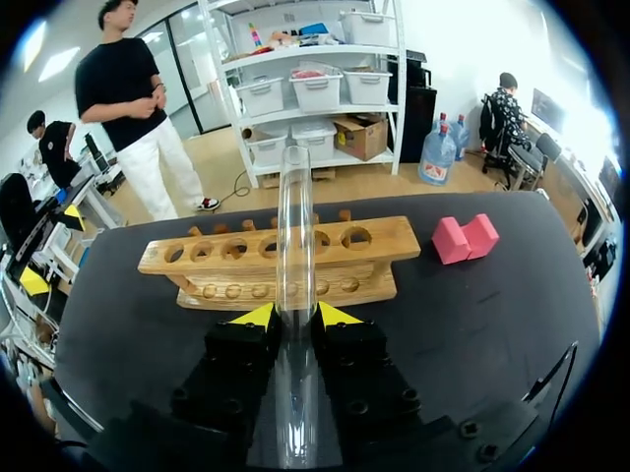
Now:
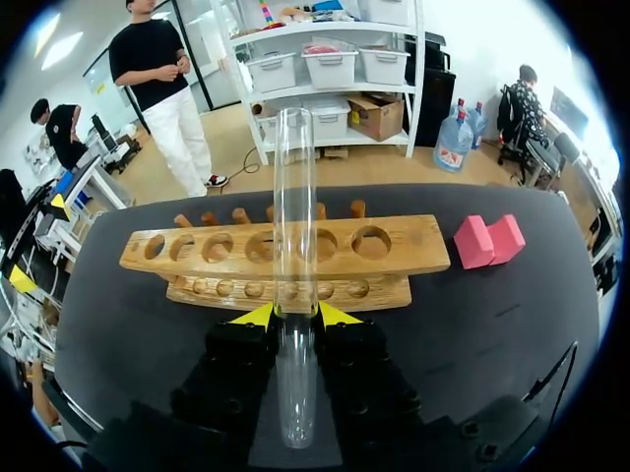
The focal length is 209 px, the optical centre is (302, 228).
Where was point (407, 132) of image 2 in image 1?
[391, 149]
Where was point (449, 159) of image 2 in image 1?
[434, 173]
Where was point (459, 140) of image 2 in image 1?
[442, 153]
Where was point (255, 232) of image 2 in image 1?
[265, 236]
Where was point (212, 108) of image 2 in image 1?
[201, 132]
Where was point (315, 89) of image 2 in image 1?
[302, 113]
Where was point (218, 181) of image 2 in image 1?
[210, 204]
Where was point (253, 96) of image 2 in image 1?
[243, 121]
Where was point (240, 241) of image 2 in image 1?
[253, 244]
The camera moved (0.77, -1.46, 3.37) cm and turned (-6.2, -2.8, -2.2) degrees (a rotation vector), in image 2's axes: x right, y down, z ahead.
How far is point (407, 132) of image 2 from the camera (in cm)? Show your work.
Match in image 1: (391, 149)
Lens distortion: too large to triangulate
Depth ≈ 137.6 cm
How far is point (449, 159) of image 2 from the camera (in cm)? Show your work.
Match in image 1: (434, 173)
Lens distortion: too large to triangulate
Depth ≈ 119.7 cm
